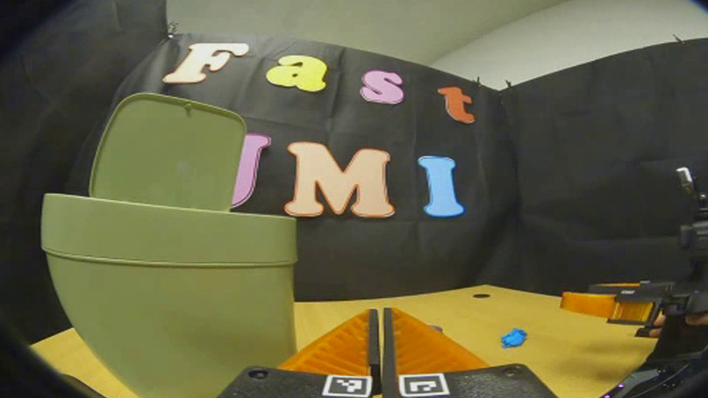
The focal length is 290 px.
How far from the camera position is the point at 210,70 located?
83.5 cm

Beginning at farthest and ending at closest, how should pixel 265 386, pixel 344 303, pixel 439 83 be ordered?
pixel 439 83
pixel 344 303
pixel 265 386

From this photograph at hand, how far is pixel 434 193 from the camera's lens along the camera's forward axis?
36.81 inches

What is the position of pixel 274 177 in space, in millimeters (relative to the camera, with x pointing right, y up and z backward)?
(-237, 72, -810)

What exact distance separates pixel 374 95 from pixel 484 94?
0.545 m

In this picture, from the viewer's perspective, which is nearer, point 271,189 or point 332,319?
point 332,319

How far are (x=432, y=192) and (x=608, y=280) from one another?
74.7cm

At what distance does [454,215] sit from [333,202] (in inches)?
16.84

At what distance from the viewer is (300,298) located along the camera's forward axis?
30.80 inches

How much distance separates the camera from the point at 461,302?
2.368 ft

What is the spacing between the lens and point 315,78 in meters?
0.924

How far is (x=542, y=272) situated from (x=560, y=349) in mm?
570

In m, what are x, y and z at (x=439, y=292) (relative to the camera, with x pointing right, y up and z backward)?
(0.290, -0.368, -0.889)

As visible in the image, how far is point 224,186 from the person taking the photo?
1.130 feet

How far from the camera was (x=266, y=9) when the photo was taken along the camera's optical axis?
59.94 inches

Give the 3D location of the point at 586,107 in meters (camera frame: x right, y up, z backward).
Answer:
(0.853, 0.396, -0.720)

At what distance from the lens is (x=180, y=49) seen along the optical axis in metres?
0.808

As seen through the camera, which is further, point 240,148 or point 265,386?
point 240,148

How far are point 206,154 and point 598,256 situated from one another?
109.6 cm

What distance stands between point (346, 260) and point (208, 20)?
221.5 centimetres

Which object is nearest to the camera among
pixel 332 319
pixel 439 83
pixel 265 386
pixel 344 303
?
pixel 265 386

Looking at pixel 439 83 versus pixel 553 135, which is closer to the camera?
pixel 553 135

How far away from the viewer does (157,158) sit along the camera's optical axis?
0.290 meters
